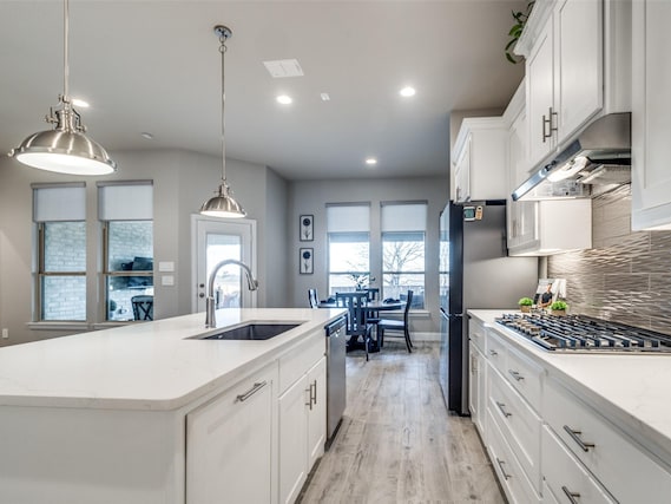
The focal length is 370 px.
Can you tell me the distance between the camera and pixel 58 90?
3.45 m

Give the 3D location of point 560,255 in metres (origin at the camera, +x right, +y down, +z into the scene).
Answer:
(1.60, 0.02, 2.59)

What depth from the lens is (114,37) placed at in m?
2.65

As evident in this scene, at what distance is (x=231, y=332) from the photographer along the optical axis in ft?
7.45

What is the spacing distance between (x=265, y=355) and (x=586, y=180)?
5.30 ft

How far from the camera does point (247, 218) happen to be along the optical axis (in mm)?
5809

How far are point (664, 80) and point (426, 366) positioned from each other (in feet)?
13.9

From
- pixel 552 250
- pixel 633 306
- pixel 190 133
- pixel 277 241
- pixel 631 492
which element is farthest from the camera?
pixel 277 241

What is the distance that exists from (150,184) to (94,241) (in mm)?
1165

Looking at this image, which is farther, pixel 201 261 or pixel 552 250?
pixel 201 261

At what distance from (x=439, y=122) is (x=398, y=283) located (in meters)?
3.25

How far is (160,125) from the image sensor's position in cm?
432

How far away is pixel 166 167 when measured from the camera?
517 centimetres

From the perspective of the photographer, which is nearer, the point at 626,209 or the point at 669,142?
the point at 669,142

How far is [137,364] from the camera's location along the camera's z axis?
4.15 ft

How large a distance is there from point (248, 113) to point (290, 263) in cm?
348

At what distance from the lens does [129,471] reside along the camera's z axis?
940mm

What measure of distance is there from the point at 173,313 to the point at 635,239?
5.03 metres

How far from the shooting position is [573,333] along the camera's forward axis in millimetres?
1545

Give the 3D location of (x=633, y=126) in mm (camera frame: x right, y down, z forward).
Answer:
(1005, -421, 1228)

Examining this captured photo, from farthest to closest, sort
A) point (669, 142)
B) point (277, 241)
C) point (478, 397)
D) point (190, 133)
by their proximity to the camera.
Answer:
1. point (277, 241)
2. point (190, 133)
3. point (478, 397)
4. point (669, 142)

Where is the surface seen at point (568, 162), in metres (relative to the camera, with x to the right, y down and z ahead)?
(0.92, -0.35, 1.44)

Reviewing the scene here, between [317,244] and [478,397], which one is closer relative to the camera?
[478,397]
